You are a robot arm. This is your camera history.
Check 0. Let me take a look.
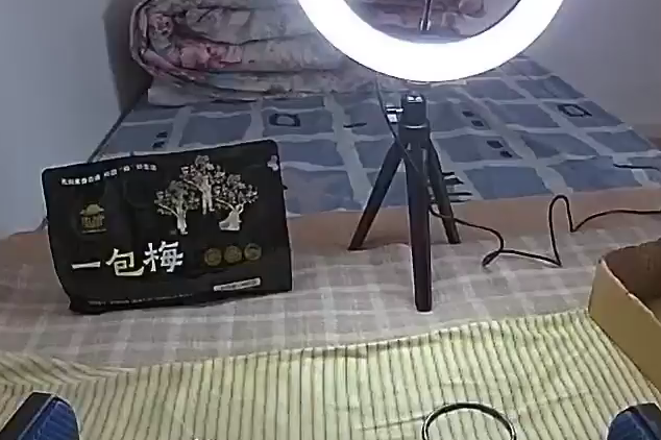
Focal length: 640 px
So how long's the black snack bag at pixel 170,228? ~238 mm
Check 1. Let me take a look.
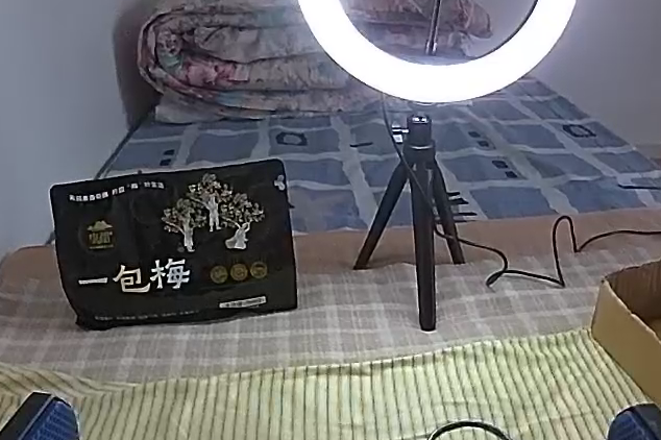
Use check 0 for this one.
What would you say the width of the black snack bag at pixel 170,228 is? ~150 mm
